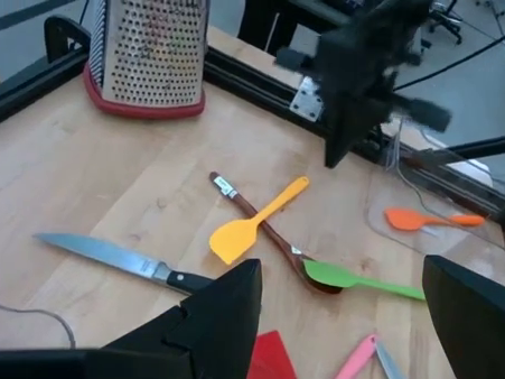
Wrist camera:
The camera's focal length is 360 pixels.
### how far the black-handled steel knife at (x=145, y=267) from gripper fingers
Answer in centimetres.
30.3 cm in a straight line.

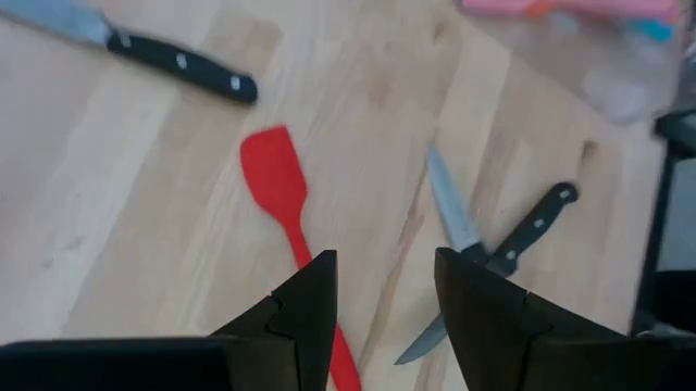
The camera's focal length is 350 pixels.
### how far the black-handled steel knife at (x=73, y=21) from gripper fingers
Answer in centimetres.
25.8 cm in a straight line.

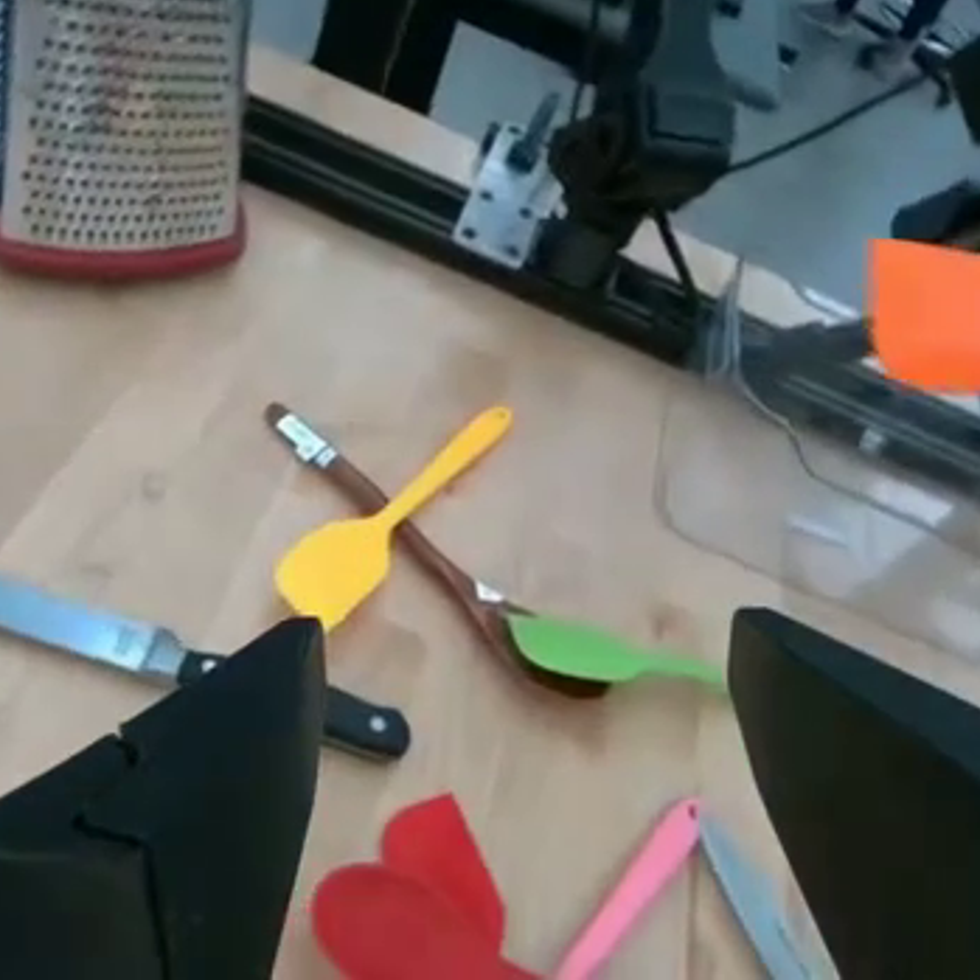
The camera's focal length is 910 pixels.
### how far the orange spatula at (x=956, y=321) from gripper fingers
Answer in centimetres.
19.9 cm in a straight line.

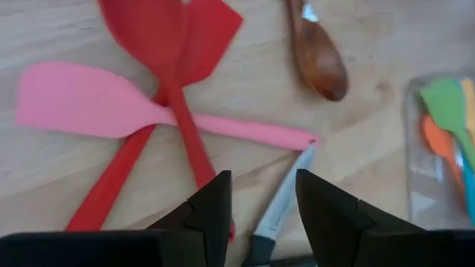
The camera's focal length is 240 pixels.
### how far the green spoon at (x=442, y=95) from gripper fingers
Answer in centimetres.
26.1 cm in a straight line.

